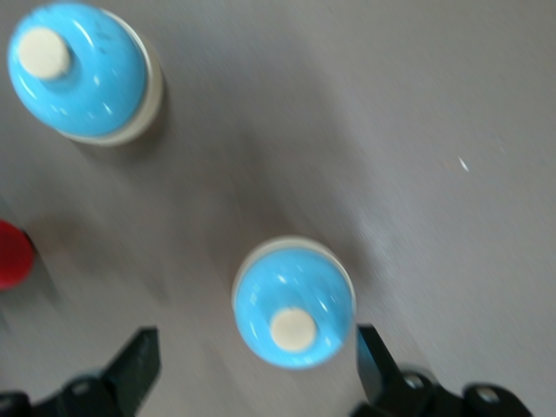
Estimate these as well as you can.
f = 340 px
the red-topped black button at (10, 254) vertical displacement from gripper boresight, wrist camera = 3.5 cm up
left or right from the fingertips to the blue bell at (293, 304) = right
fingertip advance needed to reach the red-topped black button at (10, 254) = 1.4 cm
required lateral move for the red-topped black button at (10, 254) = left
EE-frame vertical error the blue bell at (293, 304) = 2.1 cm up
